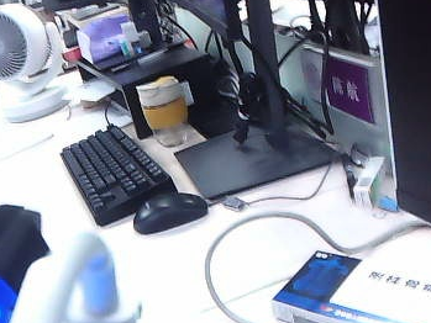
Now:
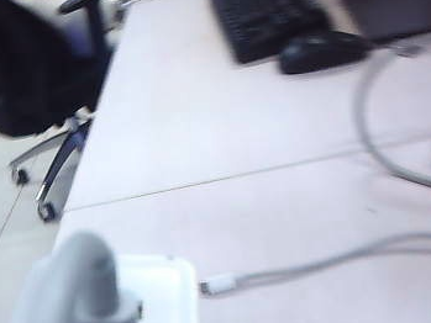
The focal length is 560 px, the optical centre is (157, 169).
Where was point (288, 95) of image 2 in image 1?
[147, 254]
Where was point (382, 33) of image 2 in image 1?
[214, 191]
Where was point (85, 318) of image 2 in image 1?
moved
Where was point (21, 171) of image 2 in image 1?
out of view
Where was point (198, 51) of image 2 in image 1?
[60, 214]
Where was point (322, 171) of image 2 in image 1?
out of view
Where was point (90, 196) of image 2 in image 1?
out of view
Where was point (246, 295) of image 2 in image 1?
out of view
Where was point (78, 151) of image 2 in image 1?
out of view
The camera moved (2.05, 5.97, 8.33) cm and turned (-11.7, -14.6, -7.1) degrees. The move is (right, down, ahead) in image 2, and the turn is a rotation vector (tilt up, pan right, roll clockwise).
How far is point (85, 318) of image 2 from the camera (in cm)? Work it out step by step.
In image 1: it moved, so can't triangulate
Depth ~ 8.6 cm
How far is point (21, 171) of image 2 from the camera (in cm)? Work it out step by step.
In image 1: out of view, so can't triangulate
Depth ~ 239.1 cm
